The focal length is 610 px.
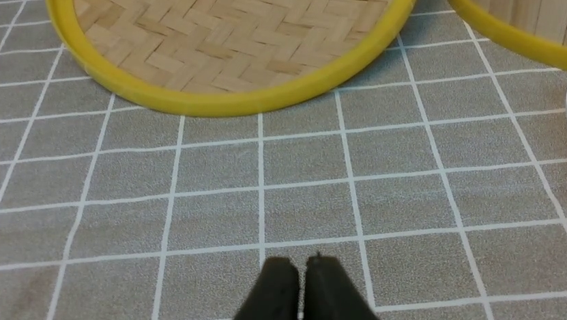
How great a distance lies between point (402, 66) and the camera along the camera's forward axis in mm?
396

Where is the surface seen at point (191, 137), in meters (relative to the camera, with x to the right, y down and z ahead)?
(-0.054, -0.013, 0.362)

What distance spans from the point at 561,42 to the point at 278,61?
171mm

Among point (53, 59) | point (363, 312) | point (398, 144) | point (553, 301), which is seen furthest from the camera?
point (53, 59)

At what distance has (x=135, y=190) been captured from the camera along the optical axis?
0.335 meters

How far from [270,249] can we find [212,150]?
0.081 m

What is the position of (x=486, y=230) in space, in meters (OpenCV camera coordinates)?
(0.097, 0.034, 0.294)

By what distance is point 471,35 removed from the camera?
415mm

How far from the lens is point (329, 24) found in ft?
1.344

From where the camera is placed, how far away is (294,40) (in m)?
0.408

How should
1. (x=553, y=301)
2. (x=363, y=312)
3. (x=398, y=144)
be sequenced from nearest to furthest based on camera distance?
(x=363, y=312) < (x=553, y=301) < (x=398, y=144)

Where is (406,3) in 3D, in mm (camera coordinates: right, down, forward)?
(80, -101, 396)

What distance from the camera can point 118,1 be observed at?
43.9 cm

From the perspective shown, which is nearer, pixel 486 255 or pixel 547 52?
pixel 486 255

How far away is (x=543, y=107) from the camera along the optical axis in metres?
0.354

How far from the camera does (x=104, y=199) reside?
1.087 feet

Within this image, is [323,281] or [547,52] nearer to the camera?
[323,281]

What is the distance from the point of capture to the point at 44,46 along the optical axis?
451 mm

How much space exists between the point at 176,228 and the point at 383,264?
0.105 metres

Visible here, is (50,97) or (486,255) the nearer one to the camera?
(486,255)

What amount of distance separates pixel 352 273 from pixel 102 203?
0.139 metres

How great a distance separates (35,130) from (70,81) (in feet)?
0.165

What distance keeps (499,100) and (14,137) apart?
0.292 m
